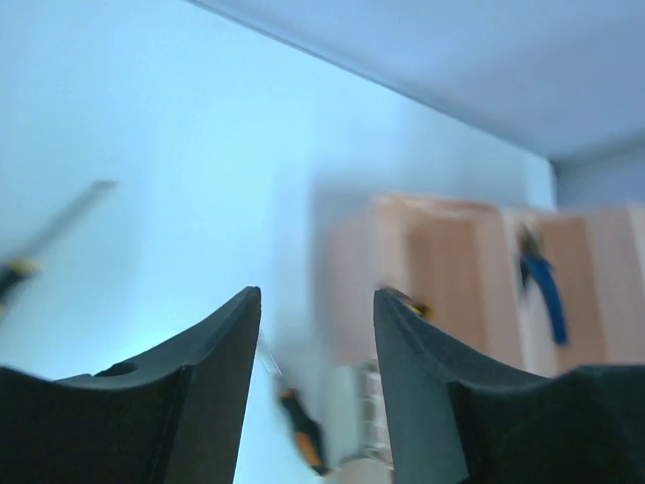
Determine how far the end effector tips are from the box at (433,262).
Approximately 441 millimeters.

